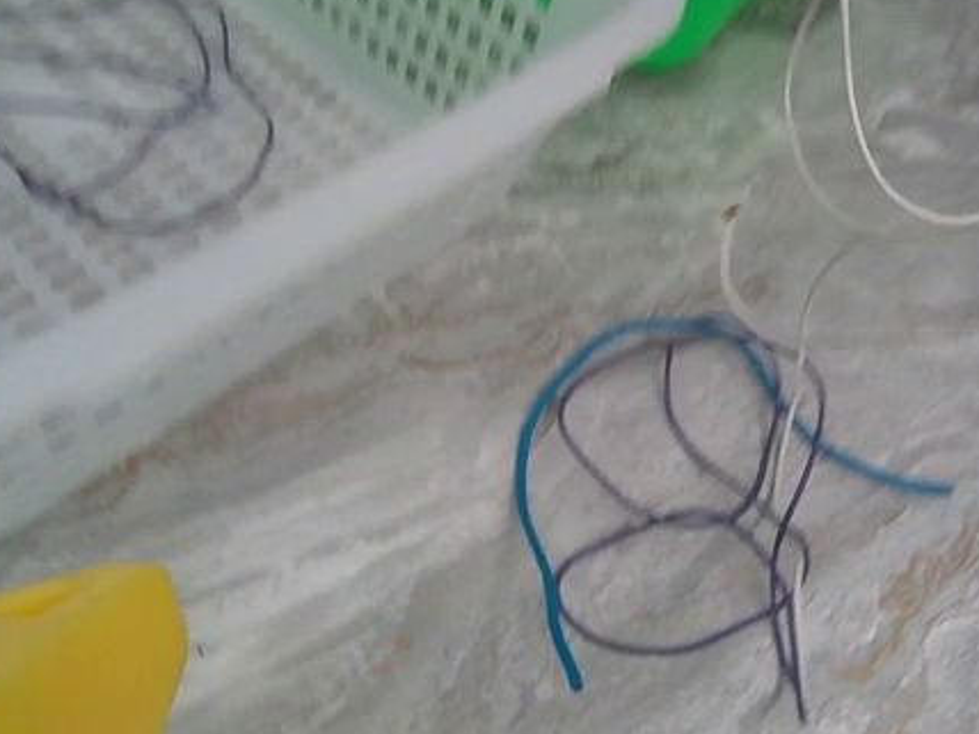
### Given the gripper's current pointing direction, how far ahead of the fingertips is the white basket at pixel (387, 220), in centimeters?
10 cm

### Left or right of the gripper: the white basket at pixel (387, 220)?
left

